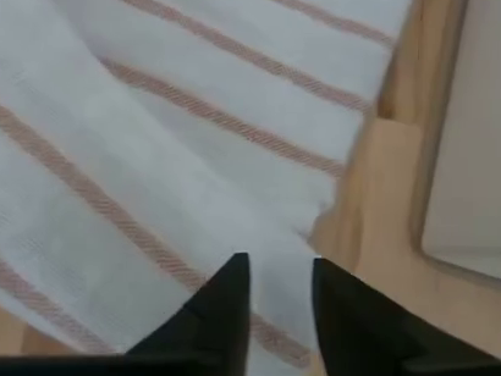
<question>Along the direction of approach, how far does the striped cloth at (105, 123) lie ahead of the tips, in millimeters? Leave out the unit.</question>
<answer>58</answer>
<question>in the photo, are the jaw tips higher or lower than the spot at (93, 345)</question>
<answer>higher</answer>
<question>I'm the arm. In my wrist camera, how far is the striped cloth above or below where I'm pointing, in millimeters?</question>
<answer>31 up</answer>
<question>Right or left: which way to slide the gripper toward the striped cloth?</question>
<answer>left</answer>
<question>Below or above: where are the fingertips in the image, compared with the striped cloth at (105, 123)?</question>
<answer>below</answer>
